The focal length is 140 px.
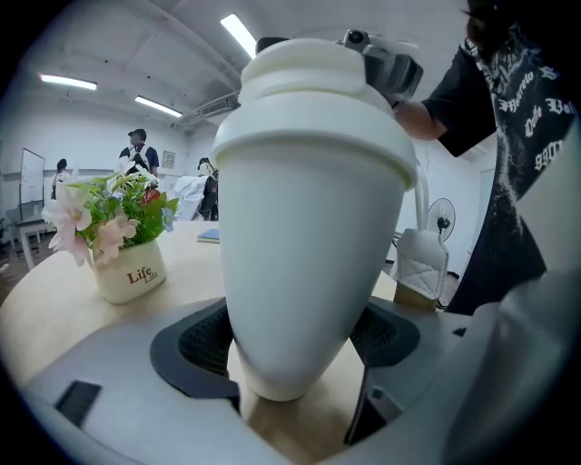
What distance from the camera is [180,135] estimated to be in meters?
3.243

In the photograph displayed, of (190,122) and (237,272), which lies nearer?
(237,272)

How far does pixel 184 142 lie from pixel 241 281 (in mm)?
5794

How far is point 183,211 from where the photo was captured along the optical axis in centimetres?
83.0

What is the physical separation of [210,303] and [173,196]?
1.242 m

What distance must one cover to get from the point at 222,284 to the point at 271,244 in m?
0.225

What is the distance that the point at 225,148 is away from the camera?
62 mm

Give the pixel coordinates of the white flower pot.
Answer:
(127,280)

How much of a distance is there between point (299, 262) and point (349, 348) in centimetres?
16.7

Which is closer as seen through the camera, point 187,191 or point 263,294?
point 263,294

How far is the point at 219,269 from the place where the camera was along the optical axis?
0.280 meters

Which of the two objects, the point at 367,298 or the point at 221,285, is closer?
the point at 367,298

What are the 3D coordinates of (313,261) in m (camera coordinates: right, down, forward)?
(0.011, 0.014, 0.061)

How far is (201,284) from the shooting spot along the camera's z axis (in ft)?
0.705

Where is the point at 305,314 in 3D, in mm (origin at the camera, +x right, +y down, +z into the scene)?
(8, 46, 69)

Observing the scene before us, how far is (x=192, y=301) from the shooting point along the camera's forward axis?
171 millimetres

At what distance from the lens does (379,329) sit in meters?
0.082

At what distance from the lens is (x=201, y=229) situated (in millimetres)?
549
